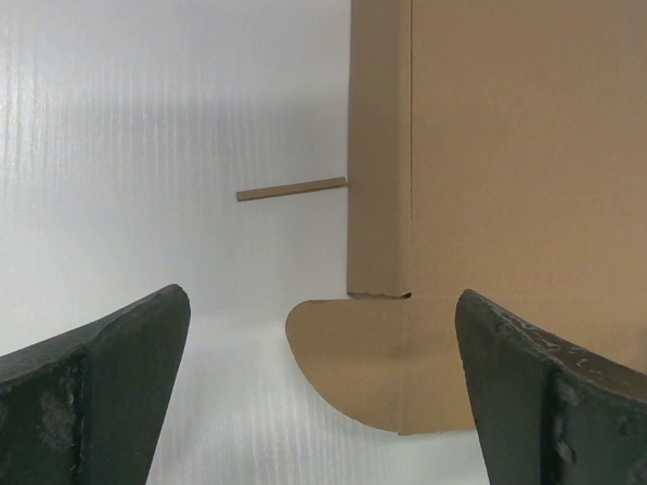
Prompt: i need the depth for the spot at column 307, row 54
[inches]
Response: Close to 10.0 inches.

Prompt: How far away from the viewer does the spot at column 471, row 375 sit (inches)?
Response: That's 5.1 inches.

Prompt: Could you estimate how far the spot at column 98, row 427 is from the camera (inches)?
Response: 3.7 inches from the camera.

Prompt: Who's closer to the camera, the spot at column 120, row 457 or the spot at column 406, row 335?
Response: The spot at column 120, row 457 is nearer the lens.

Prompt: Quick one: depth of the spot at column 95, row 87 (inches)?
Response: 8.6 inches.

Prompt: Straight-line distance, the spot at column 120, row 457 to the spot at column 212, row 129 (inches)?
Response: Approximately 6.6 inches.

